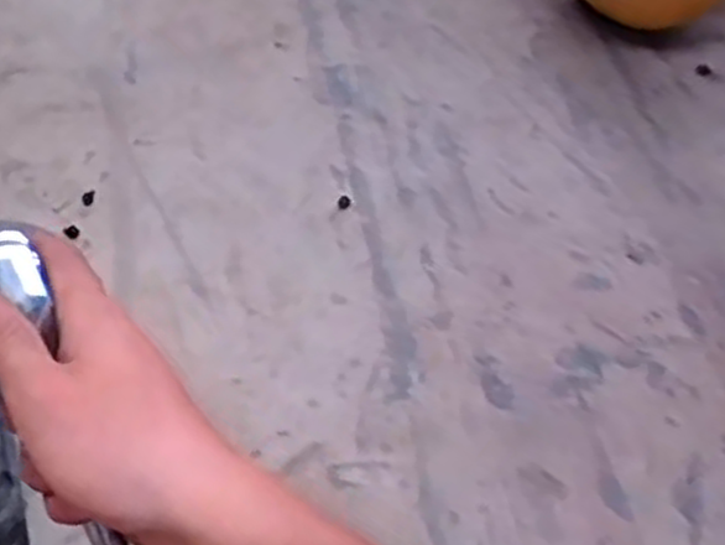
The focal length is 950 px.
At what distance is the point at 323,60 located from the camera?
4.355 feet

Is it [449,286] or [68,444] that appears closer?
[68,444]

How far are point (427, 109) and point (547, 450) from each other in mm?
514

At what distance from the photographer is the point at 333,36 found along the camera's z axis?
1.363 metres

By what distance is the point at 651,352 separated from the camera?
1106 millimetres

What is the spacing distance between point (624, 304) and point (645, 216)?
16.1 centimetres

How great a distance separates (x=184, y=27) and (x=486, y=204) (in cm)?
49.4

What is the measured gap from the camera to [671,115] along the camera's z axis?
138.5cm

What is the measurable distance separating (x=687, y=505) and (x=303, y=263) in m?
0.465

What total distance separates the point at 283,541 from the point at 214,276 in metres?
0.770

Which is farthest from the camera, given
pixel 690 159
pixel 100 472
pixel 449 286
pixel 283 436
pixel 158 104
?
pixel 690 159

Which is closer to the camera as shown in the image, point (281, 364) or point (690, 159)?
point (281, 364)

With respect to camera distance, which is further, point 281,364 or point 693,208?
point 693,208

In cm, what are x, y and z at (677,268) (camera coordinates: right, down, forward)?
(37.7, -0.6, 121.0)

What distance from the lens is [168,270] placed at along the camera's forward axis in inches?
41.94

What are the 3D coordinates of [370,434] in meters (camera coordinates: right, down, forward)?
(0.006, 0.164, 0.978)

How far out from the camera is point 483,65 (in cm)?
141.1

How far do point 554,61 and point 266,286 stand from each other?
0.625m

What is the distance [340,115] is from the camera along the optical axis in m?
1.259

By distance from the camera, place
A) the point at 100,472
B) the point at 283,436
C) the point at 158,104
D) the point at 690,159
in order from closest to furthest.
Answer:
the point at 100,472
the point at 283,436
the point at 158,104
the point at 690,159

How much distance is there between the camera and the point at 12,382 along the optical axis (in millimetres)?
314

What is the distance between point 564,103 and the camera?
136.6cm

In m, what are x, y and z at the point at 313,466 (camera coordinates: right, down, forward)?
(-0.049, 0.191, 0.942)
